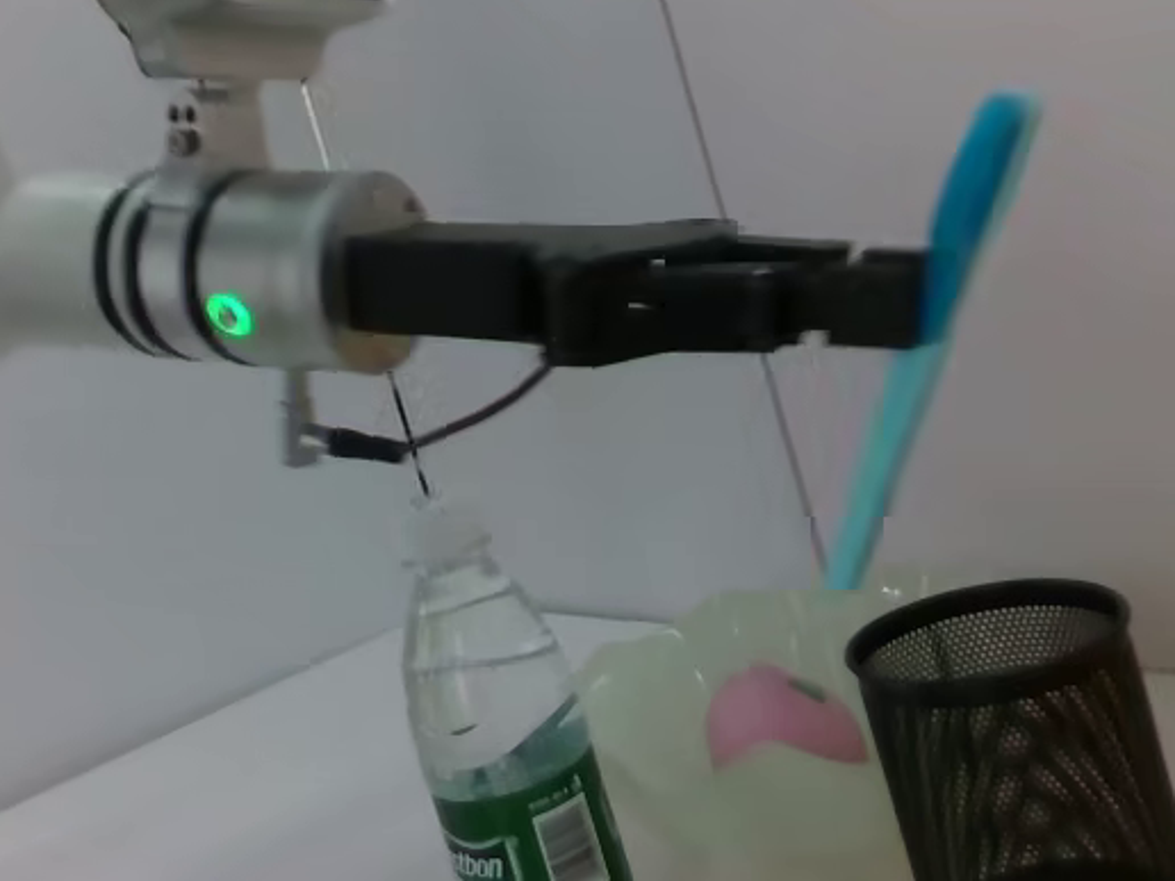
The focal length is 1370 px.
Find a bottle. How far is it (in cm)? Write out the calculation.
Pixel: (499, 727)
Endpoints: (410, 725), (569, 679)
Size in the image = √((569 − 410)² + (725 − 679)²) = 166 px
Real size ≈ 5.8 cm
Depth = focal length × real size ÷ size in the image = 1370 × 5.8 ÷ 166 = 47.9 cm
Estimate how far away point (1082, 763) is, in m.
0.39
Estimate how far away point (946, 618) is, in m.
0.46
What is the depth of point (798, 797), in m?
0.50
